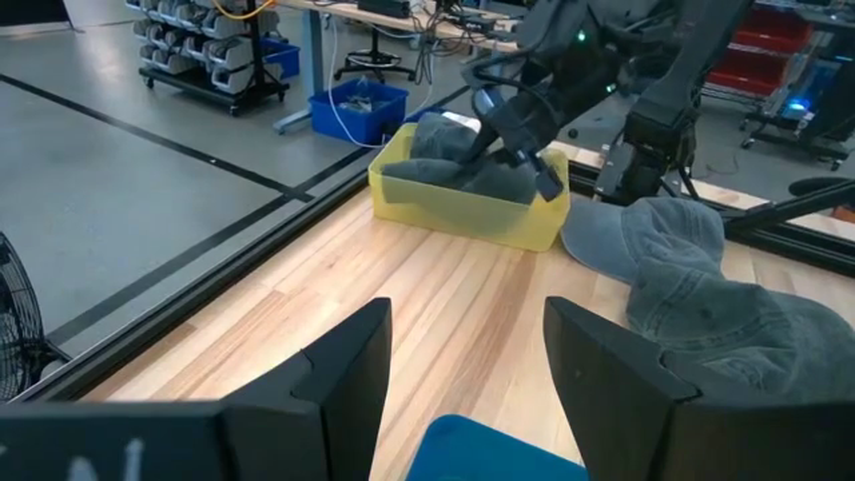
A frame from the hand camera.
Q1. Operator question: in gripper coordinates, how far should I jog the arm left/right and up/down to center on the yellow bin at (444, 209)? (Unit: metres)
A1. 0.005 m right, 0.090 m down.

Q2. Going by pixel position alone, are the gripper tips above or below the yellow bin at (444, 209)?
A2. Below.

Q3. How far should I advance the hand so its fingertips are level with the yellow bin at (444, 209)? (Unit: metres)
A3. About 0.437 m.

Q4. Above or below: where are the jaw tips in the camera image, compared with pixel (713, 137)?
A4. Below.

